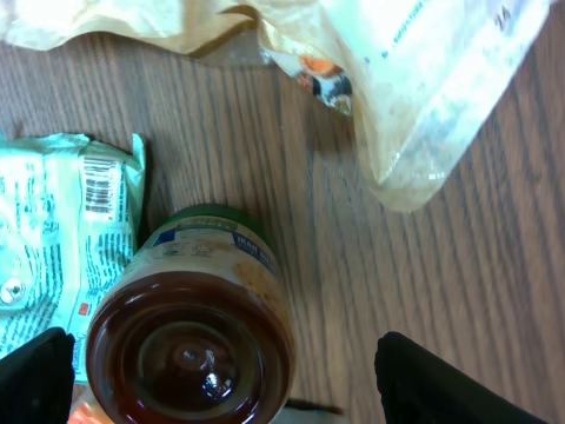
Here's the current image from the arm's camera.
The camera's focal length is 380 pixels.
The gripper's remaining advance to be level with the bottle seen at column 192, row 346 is 1.6cm.
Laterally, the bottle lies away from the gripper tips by 1.3cm left.
